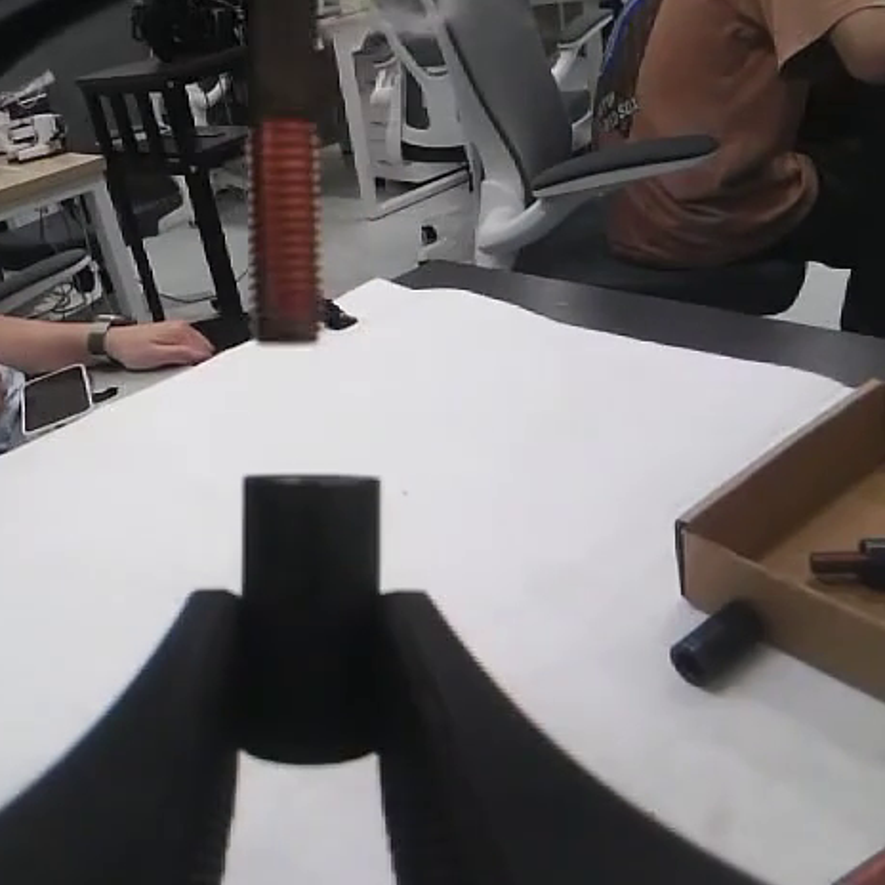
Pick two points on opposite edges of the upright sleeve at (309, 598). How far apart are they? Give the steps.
True size ≈ 3.4 cm
Endpoints: (304, 764), (314, 476)
Size in pixels = √((314 − 304)² + (764 − 476)²) = 288 px
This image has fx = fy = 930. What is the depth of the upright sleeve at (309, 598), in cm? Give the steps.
Depth = focal length × true size / size in pixels = 930 × 3.4 / 288 = 11.0 cm
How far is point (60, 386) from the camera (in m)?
1.129
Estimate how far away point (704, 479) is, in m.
0.476
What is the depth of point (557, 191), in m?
1.356
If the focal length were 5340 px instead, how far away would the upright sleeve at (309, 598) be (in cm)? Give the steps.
Depth = focal length × true size / size in pixels = 5340 × 3.4 / 288 = 63.0 cm
